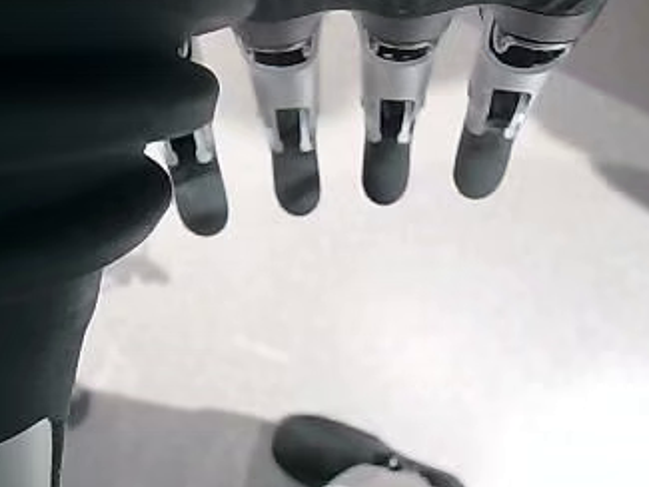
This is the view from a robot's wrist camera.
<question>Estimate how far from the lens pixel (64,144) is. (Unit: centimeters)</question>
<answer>6.1 cm</answer>
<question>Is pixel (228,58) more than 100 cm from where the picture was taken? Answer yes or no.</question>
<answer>no</answer>
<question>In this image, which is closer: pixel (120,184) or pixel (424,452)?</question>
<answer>pixel (120,184)</answer>
